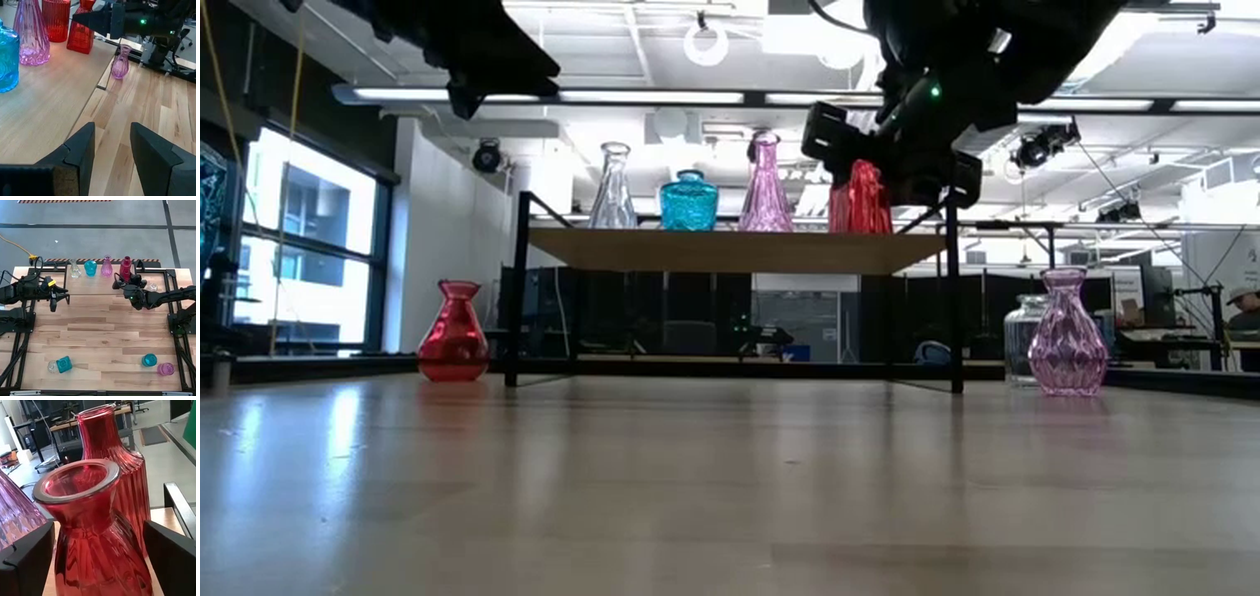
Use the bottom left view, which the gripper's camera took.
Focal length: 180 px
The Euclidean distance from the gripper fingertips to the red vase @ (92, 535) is 1.1in.
